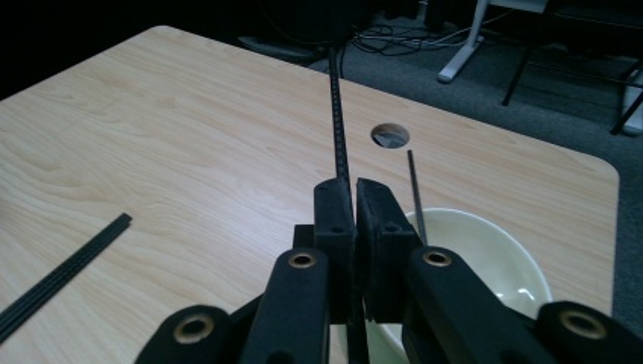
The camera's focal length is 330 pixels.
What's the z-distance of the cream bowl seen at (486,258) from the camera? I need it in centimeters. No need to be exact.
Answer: 26
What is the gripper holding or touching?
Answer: A long, thin black stick
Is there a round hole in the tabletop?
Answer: Yes, there is a round hole near the far edge of the table.
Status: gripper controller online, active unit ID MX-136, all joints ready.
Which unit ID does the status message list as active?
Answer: MX-136
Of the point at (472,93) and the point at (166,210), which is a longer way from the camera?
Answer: point at (472,93)
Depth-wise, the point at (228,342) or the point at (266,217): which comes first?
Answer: point at (228,342)
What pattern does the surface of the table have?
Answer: The tabletop has a light wood-grain pattern.
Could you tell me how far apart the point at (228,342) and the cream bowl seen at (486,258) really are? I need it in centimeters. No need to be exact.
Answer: 26
